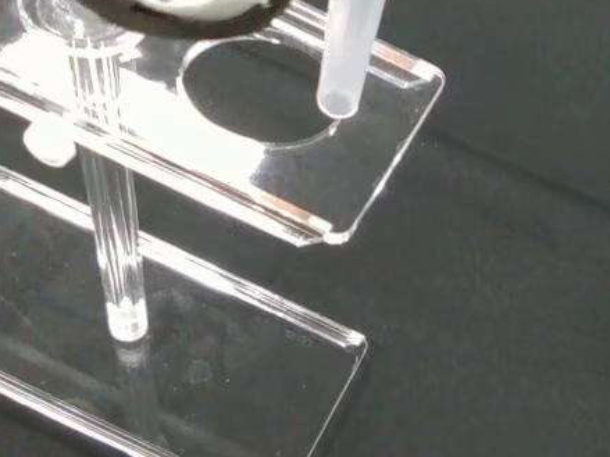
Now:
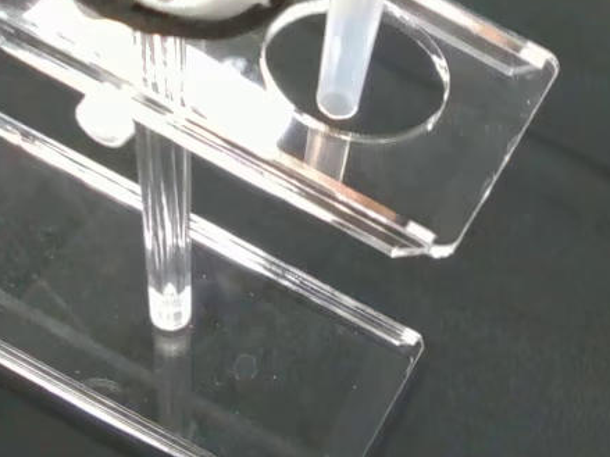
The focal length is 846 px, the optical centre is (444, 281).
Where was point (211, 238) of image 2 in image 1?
[164, 255]
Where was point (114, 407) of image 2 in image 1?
[79, 414]
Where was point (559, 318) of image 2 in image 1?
[496, 317]
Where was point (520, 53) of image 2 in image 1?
[412, 69]
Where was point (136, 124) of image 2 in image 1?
[78, 145]
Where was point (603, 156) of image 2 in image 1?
[535, 167]
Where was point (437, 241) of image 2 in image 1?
[333, 229]
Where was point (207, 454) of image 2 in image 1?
[167, 454]
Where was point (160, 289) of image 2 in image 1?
[116, 303]
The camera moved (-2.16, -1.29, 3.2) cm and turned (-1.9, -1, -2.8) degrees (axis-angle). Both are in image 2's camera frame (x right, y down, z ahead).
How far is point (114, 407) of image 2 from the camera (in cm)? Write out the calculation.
In image 1: (79, 414)
Lens distortion: small
Without the rotation = (79, 414) rotated by (1.9, 1, 2.8) degrees = (93, 367)
Parallax in y = 367 - 407 = -40 px
Pixels from centre = 367 - 281 = 86 px
Depth = (focal length * move down - pixels from centre * move ahead) / parallax = (846 * (-1.29) - 86 * 3.2) / (-40) = (-1091.34 - 275.2) / (-40) = -1366.54 / (-40) = 34.2 cm
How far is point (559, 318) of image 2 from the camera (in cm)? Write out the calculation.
In image 1: (496, 317)
Lens distortion: small
Without the rotation = (496, 317) rotated by (1.9, 1, 2.8) degrees = (510, 292)
Parallax in x = 510 - 559 = -49 px
Pixels from centre = 510 - 444 = 66 px
Depth = (focal length * move right - pixels from centre * move ahead) / parallax = (846 * (-2.16) - 66 * 3.2) / (-49) = (-1827.36 - 211.2) / (-49) = -2038.56 / (-49) = 41.6 cm
